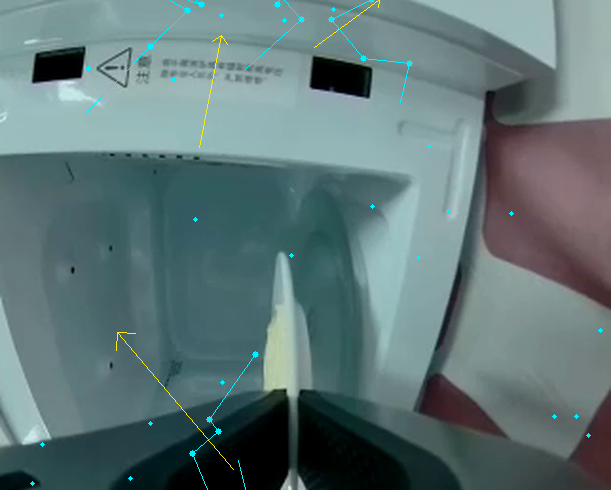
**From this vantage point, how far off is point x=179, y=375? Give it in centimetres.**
Point x=179, y=375 lies at roughly 35.3 cm from the camera.

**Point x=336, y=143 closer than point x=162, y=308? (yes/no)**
Yes

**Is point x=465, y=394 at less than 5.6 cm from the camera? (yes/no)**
No

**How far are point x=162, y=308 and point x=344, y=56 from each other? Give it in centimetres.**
The distance separating point x=162, y=308 and point x=344, y=56 is roughly 35.7 cm.

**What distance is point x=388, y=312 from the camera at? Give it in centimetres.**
The z-distance from the camera to point x=388, y=312 is 13.1 cm.

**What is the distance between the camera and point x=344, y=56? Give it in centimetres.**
The camera sees point x=344, y=56 at a depth of 9.0 cm.

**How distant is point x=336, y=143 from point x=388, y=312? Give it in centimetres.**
Point x=388, y=312 and point x=336, y=143 sit about 8.0 cm from each other.

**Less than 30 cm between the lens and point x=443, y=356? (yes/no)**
Yes

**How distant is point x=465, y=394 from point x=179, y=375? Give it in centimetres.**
Straight-line distance, point x=179, y=375 to point x=465, y=394: 35.6 cm.

